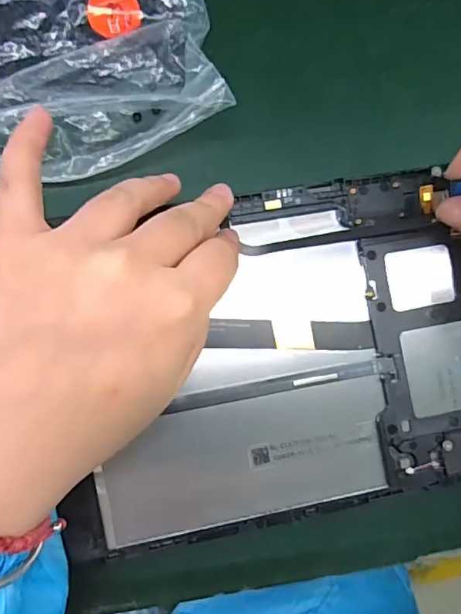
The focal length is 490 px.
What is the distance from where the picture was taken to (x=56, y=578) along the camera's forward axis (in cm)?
18.3

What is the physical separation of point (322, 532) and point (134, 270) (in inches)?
6.17

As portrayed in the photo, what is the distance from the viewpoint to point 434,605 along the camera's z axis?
96.1cm

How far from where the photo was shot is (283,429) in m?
0.220

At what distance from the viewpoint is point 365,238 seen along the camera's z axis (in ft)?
0.774

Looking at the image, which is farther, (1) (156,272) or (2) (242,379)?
(2) (242,379)

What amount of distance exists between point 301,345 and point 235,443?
54 mm

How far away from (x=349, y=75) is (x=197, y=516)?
23.0 cm

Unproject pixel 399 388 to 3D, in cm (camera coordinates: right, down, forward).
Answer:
(7.9, 3.9, 22.9)

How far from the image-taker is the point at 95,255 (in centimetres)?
15.7

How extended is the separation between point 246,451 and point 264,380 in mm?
33

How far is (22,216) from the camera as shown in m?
0.164

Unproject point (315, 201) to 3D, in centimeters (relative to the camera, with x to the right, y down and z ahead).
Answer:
(3.9, -4.8, 23.6)

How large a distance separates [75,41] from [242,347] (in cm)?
16.8

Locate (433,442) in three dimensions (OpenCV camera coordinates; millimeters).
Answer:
(95, 64, 227)

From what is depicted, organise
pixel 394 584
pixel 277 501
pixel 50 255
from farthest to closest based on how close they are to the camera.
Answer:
pixel 394 584
pixel 277 501
pixel 50 255

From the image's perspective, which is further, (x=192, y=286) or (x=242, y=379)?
(x=242, y=379)

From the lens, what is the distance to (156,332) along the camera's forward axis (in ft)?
0.505

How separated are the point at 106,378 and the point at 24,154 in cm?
7.9

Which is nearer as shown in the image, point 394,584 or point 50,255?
point 50,255

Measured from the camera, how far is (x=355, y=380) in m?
0.228

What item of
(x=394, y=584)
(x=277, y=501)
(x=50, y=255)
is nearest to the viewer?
(x=50, y=255)

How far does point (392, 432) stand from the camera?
0.224 meters
